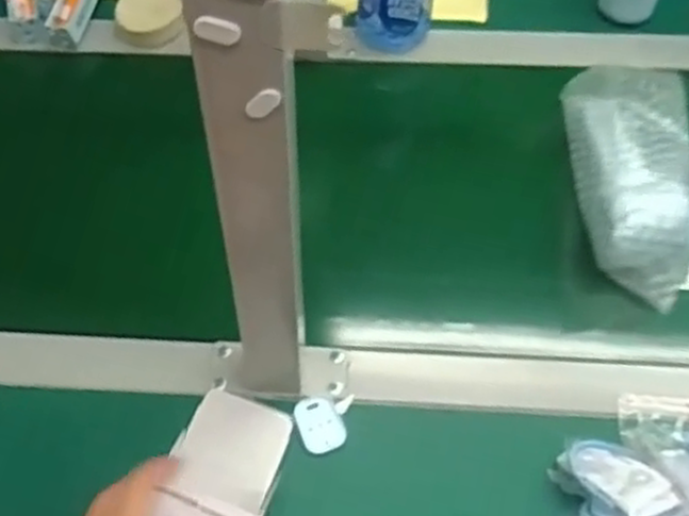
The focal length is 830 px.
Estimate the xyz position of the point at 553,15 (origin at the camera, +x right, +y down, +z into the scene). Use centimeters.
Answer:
(20.7, -24.4, 83.3)

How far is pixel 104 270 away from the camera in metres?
0.95

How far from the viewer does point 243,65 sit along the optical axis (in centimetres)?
33.3

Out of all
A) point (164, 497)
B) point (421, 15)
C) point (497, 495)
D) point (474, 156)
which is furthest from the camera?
point (474, 156)

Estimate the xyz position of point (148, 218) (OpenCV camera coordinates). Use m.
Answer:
(-0.229, -0.047, 0.956)

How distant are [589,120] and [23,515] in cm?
53.4

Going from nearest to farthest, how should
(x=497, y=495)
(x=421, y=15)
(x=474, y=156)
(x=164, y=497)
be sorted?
(x=164, y=497)
(x=497, y=495)
(x=421, y=15)
(x=474, y=156)

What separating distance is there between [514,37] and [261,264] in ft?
1.49

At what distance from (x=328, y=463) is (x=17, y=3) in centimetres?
54.2

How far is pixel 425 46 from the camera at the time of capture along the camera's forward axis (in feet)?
2.68

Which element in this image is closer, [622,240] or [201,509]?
[201,509]

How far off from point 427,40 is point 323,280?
1.110 ft

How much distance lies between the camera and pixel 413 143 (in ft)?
3.20

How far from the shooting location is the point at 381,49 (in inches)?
31.58

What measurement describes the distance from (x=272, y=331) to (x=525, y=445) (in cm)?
19.7

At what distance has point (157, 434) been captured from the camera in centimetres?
60.2

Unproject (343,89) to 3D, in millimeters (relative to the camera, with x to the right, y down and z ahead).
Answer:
(-2, -182, 890)

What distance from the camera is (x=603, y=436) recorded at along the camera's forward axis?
0.60 m

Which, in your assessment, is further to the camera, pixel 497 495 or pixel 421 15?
pixel 421 15

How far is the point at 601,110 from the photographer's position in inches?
28.03

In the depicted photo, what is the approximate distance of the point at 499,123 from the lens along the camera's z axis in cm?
95.1

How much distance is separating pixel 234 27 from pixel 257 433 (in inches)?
13.98
